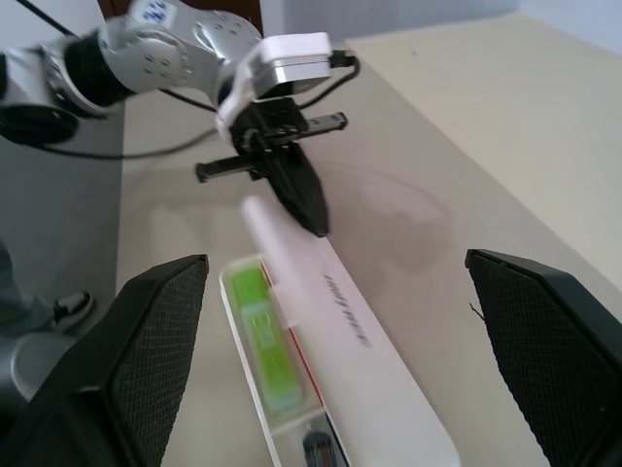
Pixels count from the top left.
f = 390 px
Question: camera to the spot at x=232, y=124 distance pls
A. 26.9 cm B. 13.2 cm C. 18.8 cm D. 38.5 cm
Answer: A

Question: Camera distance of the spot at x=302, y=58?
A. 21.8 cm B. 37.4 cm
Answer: A

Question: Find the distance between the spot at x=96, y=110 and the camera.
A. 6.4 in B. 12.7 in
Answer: B

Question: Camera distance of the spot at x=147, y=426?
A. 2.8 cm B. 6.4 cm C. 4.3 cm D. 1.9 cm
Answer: B

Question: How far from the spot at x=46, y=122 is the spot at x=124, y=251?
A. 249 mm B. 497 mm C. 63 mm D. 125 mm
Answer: D

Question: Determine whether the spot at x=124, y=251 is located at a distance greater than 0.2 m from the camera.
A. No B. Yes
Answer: B

